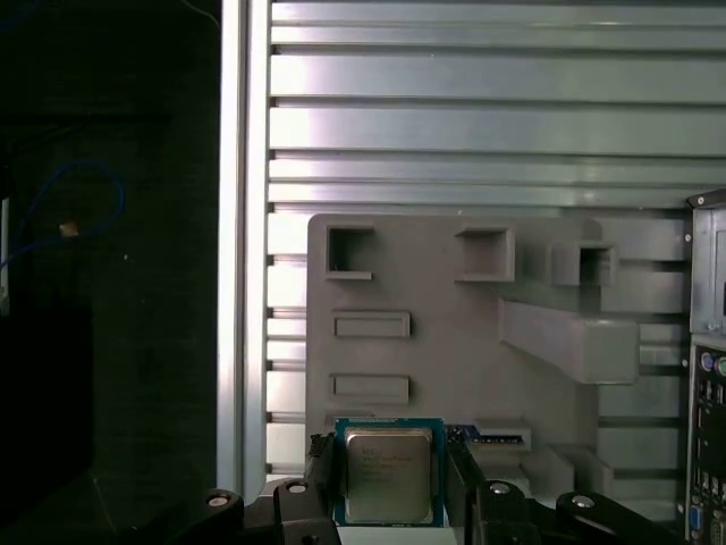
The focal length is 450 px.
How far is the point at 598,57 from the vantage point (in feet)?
1.102

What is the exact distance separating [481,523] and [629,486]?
32.2cm

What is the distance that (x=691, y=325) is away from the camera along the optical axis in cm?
33.0

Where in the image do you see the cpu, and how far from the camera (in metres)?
[389,483], 0.150 metres

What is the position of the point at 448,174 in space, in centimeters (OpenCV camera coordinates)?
(6.4, -7.8, 33.9)

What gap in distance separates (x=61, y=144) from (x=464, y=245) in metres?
1.280

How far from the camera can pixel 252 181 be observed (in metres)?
0.339

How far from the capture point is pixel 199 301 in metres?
1.192

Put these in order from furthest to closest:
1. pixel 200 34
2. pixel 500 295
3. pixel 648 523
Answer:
pixel 200 34, pixel 500 295, pixel 648 523

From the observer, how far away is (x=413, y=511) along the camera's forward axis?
0.149 metres

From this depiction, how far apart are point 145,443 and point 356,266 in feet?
3.698

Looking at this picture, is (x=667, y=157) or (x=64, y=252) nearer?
(x=667, y=157)

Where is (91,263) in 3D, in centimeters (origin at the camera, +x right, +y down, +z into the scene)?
(-73.0, -3.7, 119.4)

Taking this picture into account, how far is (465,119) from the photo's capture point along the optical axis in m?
0.337

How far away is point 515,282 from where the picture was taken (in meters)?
0.331

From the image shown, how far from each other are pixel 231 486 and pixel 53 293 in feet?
3.709

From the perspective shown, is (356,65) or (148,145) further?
(148,145)

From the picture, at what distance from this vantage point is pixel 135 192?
47.01 inches

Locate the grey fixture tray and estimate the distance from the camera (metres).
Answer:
[454,340], 0.332 metres
